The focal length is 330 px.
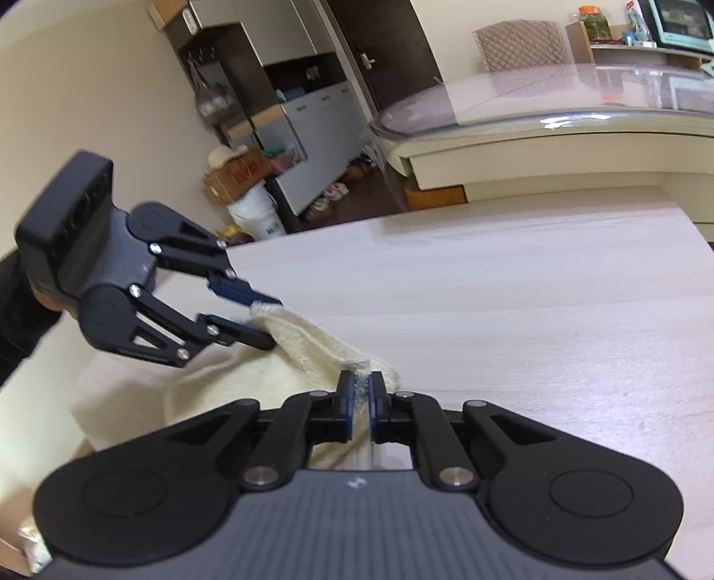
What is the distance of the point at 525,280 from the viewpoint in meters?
0.216

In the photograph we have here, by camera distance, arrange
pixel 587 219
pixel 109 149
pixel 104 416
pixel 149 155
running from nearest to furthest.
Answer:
pixel 587 219 → pixel 104 416 → pixel 109 149 → pixel 149 155

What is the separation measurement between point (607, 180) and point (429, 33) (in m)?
1.574

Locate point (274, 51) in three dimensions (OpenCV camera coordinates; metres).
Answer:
(-0.646, -1.920, 1.972)

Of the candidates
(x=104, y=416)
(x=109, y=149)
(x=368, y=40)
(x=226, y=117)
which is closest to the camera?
(x=104, y=416)

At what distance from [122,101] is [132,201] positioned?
687mm

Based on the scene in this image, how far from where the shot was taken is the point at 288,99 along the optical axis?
7.574ft

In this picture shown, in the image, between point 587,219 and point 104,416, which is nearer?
point 587,219

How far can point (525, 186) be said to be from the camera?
0.299 metres

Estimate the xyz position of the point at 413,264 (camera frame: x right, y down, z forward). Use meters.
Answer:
(0.048, -0.032, 0.289)

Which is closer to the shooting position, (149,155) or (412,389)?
(412,389)

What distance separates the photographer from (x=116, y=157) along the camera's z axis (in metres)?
1.440

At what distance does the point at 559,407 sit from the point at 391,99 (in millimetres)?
3457

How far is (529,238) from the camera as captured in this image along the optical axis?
0.251 meters

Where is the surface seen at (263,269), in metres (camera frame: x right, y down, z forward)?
(-0.120, -0.039, 0.408)

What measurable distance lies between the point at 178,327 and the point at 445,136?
0.902ft

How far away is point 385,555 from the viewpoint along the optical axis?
1.56 inches

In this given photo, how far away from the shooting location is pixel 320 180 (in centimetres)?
249.4

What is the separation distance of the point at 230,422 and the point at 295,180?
94.62 inches

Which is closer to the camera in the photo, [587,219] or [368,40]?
[587,219]

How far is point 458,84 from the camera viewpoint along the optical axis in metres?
0.599

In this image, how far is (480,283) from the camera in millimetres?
233

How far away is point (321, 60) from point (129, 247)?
11.154 feet
